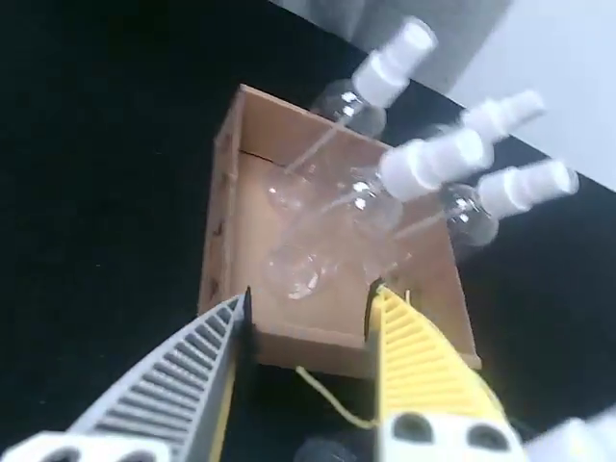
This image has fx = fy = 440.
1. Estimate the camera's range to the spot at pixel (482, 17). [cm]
46.1
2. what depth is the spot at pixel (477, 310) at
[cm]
35.7
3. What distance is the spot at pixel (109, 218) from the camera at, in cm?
24.4
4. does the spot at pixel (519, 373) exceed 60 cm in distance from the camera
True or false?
False
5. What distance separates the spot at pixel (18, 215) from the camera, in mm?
222
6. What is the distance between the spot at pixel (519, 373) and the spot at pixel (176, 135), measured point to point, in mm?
314
